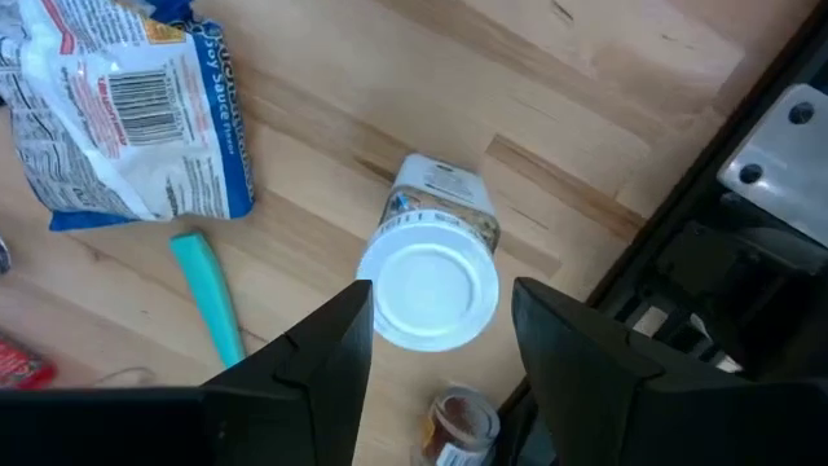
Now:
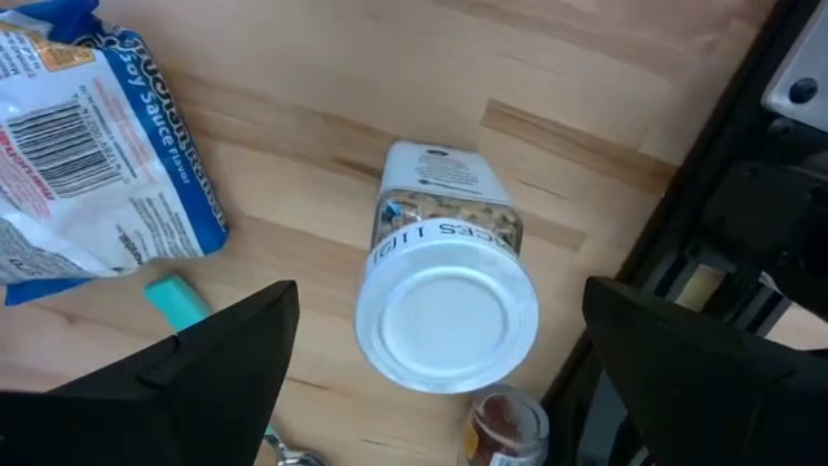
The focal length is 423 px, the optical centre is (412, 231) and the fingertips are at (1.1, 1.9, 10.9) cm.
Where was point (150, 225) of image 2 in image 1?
[193, 183]
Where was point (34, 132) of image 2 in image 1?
[126, 88]
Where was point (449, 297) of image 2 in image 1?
[432, 268]
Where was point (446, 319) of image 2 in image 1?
[426, 286]
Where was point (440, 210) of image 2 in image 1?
[438, 207]
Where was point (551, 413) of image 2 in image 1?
[503, 419]
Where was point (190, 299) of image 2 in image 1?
[207, 256]
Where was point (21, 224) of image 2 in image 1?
[94, 160]
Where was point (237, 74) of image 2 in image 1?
[292, 73]
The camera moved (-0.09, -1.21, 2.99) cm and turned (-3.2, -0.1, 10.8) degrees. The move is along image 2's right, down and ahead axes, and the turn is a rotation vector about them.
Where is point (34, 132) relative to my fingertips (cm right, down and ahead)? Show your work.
Match in image 1: (126, 88)
Lens distortion: small
Without the rotation = (126, 88) rotated by (3.2, 0.1, -10.8) degrees = (98, 119)
Disparity in x = 98 − 34 = 64 px
Pixels from centre = 98 − 412 = -314 px
Depth = (focal length × move right − pixels from centre × move ahead) / disparity = (423 × (-0.09) − (-314) × 2.99) / 64 = (-38.07 − (-938.86)) / 64 = 900.79 / 64 = 14.1 cm
Right of the camera ≈ -12.8 cm
Down from the camera ≈ -3.3 cm
From the fingertips = (right, down, depth) − fingertips = (-12.8, -3.3, 14.1) − (1.1, 1.9, 10.9) = (-13.9, -5.2, 3.2) cm
Between the fingers? no
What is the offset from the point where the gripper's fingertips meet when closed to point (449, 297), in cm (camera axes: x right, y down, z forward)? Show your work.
Match in image 1: (432, 268)
Lens distortion: small
Without the rotation = (432, 268) rotated by (3.2, 0.1, -10.8) degrees = (437, 240)
Disparity in y = 240 − 297 = -57 px
Pixels from centre = 240 − 231 = 9 px
Depth = (focal length × move down − pixels from centre × move ahead) / disparity = (423 × (-1.21) − 9 × 2.99) / (-57) = (-511.83 − 26.91) / (-57) = -538.74 / (-57) = 9.5 cm
Right of the camera = (x − centre x) × depth / focal length = (449 − 412) × 9.5 / 423 = 0.8 cm
Down from the camera = (y − centre y) × depth / focal length = (297 − 231) × 9.5 / 423 = 1.5 cm
From the fingertips = (right, down, depth) − fingertips = (0.8, 1.5, 9.5) − (1.1, 1.9, 10.9) = (-0.3, -0.4, -1.4) cm
Between the fingers? yes
